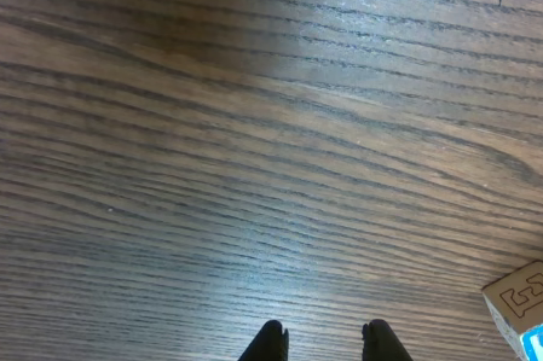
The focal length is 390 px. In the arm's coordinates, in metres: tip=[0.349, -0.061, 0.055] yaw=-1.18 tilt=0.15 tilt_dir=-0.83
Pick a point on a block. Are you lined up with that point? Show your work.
Block: at (539, 310)
Where the gripper would land: (295, 225)
Error right in the image ≈ 0.096 m
Error up in the image ≈ -0.033 m
Image right, in the arm's axes = (cos(yaw), sin(yaw)) = (cos(-1.18), sin(-1.18)) = (0.381, -0.925)
Image up, in the arm's axes = (-sin(yaw), cos(yaw)) = (0.925, 0.381)
Move = error right × image right + error up × image up = 0.096 × (0.381, -0.925) + (-0.033) × (0.925, 0.381) = (0.006, -0.101) m
New position = tip + move = (0.349, -0.061) + (0.006, -0.101) = (0.355, -0.162) m
Length of the move = √(0.006² + (-0.101)²) = 0.101 m
Lined up (within 0.02 m)? 0.101 ≥ 0.02, so no
